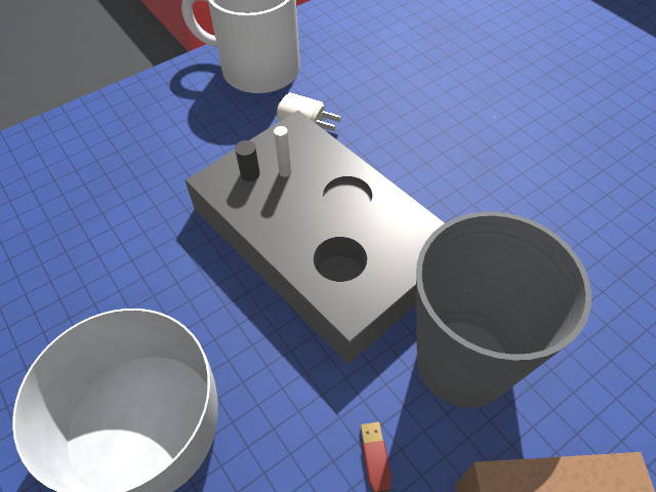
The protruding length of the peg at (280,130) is 4.4 centimeters.
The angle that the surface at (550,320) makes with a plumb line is 7 degrees.
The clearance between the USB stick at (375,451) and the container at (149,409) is 8.9 centimeters.
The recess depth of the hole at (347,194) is 0.5 centimeters.
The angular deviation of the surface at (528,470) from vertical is 90 degrees.
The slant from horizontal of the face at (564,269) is 83 degrees.
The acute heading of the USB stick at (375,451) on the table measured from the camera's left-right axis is 82 degrees.
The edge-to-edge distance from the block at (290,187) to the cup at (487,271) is 1.6 centimeters.
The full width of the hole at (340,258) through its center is 3.7 centimeters.
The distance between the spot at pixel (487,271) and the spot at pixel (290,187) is 16.0 centimeters.
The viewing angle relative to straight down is 34 degrees.
